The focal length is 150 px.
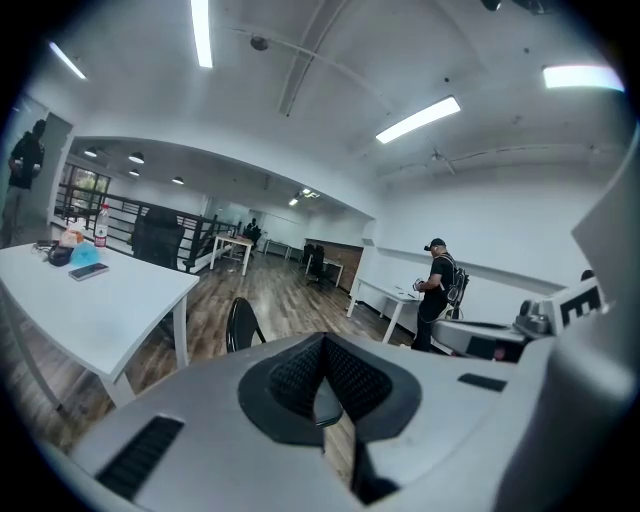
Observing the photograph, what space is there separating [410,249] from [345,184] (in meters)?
1.969

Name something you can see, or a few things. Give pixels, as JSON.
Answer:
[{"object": "chair backrest", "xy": [240, 325]}]

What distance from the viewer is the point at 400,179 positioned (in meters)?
3.272

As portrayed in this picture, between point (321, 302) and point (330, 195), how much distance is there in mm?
2273

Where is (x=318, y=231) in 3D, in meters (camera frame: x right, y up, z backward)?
(-0.208, 1.069, -6.128)

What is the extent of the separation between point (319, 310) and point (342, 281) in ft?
7.228

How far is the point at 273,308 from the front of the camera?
221.0cm

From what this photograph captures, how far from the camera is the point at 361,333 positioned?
2175mm

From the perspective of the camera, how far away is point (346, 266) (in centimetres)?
474.0

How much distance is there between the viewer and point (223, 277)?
270.3 cm

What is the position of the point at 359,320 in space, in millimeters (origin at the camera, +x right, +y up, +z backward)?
(668, -1174, -2661)

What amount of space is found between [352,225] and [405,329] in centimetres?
344.3

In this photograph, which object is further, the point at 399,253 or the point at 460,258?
the point at 399,253

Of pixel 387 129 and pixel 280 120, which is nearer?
pixel 387 129

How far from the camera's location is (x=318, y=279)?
4406 mm

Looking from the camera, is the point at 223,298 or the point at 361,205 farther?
the point at 361,205

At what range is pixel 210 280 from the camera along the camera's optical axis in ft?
7.668

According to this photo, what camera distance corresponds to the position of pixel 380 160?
300.0cm
